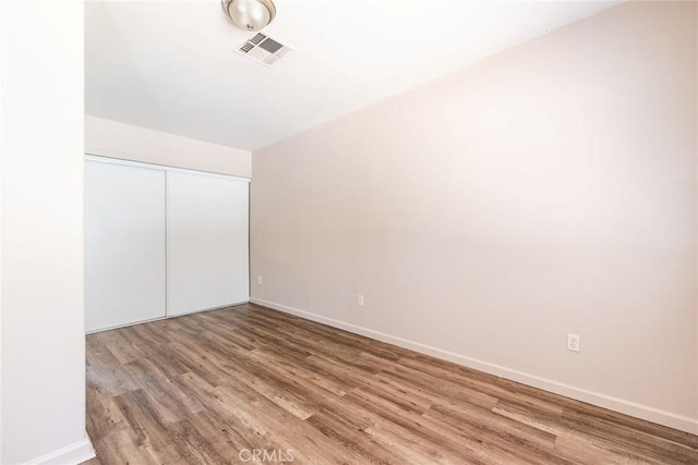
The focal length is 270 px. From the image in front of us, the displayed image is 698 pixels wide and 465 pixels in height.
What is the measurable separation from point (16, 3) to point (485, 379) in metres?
3.44

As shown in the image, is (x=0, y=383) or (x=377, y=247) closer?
(x=0, y=383)

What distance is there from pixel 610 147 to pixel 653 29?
69cm

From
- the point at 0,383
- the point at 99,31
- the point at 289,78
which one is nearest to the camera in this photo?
the point at 0,383

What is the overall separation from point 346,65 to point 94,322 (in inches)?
152

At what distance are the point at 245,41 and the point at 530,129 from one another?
7.16 ft

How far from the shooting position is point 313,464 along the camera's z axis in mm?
1350

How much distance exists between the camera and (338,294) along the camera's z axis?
3.27m

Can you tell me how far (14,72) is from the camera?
1184mm

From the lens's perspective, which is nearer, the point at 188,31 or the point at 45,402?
the point at 45,402

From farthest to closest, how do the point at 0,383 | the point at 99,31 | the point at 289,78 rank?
the point at 289,78 → the point at 99,31 → the point at 0,383

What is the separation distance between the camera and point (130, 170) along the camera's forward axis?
3.38 metres

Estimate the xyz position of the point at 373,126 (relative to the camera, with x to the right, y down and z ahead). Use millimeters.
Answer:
(264, -1138, 2938)

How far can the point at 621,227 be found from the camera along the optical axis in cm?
173

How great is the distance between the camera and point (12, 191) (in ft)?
3.90

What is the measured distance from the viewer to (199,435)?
5.08 ft

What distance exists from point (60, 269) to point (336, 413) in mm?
1674

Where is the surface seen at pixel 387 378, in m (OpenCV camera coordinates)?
(0.31, 1.16, 2.16)

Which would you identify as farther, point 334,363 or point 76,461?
point 334,363

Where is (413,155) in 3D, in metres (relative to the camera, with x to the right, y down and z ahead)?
(0.63, -0.75, 2.64)

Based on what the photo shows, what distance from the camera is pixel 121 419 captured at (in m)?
1.67

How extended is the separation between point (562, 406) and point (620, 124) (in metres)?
1.86

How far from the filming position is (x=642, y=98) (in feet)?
5.47
